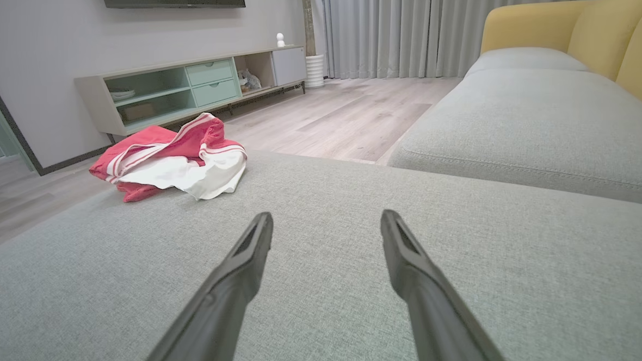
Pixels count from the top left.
[request] Find the distance between the garment at (176,162) and the camera. Tell me briefly.
[reply] 0.41 meters from the camera.
[request] Quick one: depth of the surface at (572,290)? Tell me briefly.
[reply] About 0.18 meters from the camera.
[request] distance camera the surface at (435,4)
Tell me briefly.
[reply] Roughly 3.00 meters from the viewpoint.
[request] Compare the depth of the surface at (84,111) and the surface at (454,184). Which is farther? Tell me briefly.
[reply] The surface at (84,111), I'd say.
[request] Estimate how far the garment at (176,162) lies from the surface at (84,111) in the physical scene. Tell me briefly.
[reply] Estimated: 1.96 meters.
[request] For this photo, is the surface at (395,117) or the surface at (456,78) closer to the camera? Answer in a sentence.
[reply] The surface at (395,117) is nearer the lens.
[request] Under 6.1 meters from the camera, the surface at (471,13)? Yes or no?
[reply] Yes
[request] Length of the straight line joining the surface at (456,78) and the surface at (471,13)? Tell me briefly.
[reply] Somewhere around 0.64 meters.
